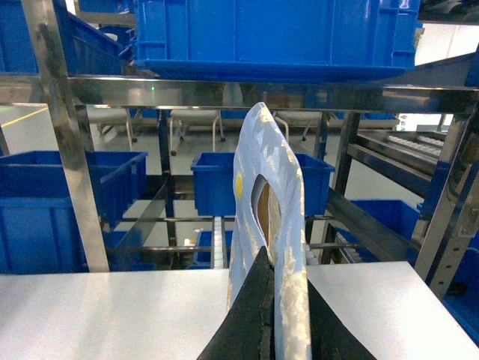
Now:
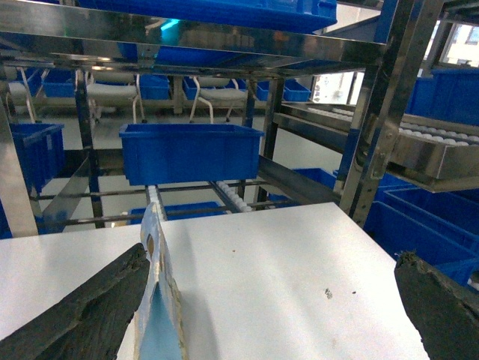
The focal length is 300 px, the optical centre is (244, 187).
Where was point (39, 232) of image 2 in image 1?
[110, 269]
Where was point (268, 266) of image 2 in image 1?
hidden
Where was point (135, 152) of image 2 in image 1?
[204, 184]
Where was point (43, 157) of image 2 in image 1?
[127, 185]
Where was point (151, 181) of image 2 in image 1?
[218, 213]
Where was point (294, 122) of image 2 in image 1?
[370, 157]
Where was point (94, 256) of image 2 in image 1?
[151, 301]
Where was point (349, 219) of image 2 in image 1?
[426, 286]
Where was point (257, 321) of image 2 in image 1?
out of view
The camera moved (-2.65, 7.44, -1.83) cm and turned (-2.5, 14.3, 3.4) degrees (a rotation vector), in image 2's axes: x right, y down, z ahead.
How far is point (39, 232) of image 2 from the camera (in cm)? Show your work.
Match in image 1: (110, 269)
Lens distortion: small
Without the rotation = (110, 269) rotated by (2.5, -14.3, -3.4) degrees = (15, 278)
Shift in y = 278 - 232 = 46 px
Pixels from centre = 278 - 187 = 91 px
Depth = (focal length * move down - pixels from centre * move ahead) / shift = (300 * 7.44 - 91 * (-1.83)) / 46 = (2232 - (-166.53)) / 46 = 2398.53 / 46 = 52.1 cm
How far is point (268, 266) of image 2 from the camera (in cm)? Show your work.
Match in image 1: hidden, so can't triangulate
Depth ~ 49.7 cm
